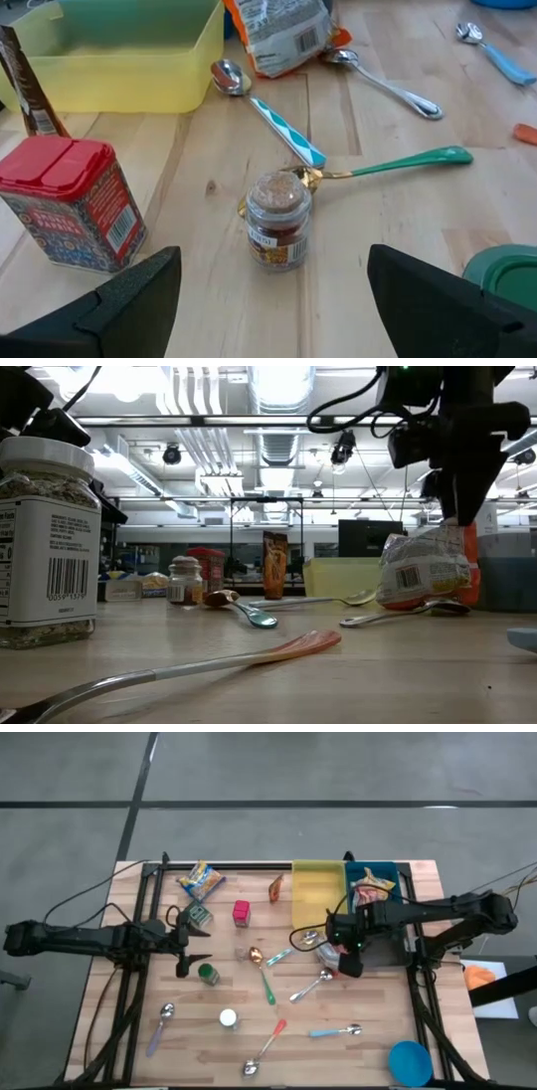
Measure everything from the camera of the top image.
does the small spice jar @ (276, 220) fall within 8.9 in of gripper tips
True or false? True.
